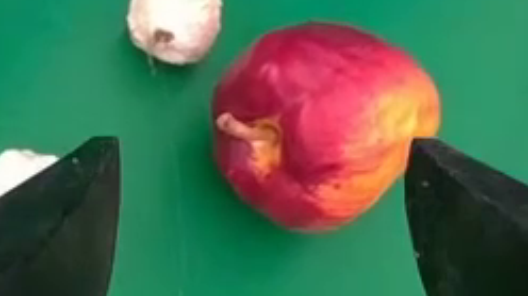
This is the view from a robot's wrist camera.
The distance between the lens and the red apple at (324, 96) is 22.9 cm.
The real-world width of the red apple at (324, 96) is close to 7.7 cm.
